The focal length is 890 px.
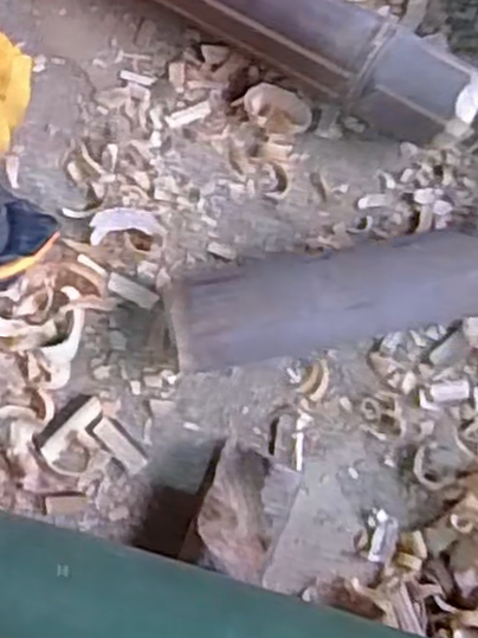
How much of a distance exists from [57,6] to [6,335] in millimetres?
212

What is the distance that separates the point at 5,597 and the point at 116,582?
5.1 cm

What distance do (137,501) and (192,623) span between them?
4.00 inches

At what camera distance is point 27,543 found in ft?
1.368

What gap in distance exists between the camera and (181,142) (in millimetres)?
534

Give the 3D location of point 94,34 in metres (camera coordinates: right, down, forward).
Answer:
(-0.091, -0.179, 0.537)

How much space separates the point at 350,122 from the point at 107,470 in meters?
0.255

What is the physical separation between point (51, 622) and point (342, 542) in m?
0.182

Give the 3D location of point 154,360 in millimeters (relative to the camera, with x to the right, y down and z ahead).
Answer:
(-50, 23, 514)

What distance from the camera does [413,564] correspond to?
1.693ft

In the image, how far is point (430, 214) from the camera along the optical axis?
54.8cm

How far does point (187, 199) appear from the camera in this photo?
1.734ft

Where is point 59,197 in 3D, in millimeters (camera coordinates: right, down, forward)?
(-107, -73, 517)

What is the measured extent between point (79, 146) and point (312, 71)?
144 millimetres

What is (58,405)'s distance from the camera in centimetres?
49.8

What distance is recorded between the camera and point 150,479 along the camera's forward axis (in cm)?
50.5

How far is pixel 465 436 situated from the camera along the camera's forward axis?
529mm

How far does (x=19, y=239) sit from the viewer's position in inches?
18.73
